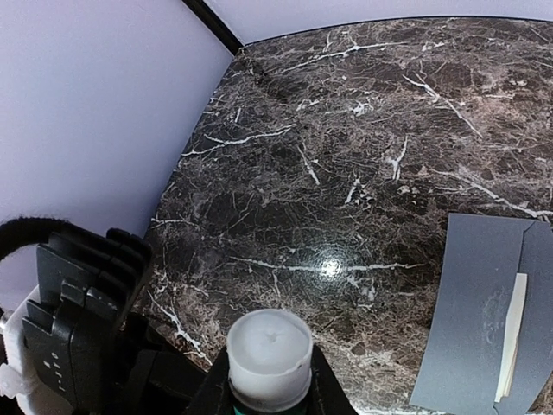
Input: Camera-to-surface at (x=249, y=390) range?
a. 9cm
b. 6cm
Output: b
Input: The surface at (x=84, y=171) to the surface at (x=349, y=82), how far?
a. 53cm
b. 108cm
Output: a
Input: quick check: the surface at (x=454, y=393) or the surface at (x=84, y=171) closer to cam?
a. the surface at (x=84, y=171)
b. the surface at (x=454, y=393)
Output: b
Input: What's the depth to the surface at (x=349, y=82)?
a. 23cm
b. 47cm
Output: b
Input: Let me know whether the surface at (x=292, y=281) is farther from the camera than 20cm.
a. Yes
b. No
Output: a
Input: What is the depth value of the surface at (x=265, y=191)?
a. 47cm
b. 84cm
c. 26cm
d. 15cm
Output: a
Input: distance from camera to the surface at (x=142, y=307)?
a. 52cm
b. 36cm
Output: a
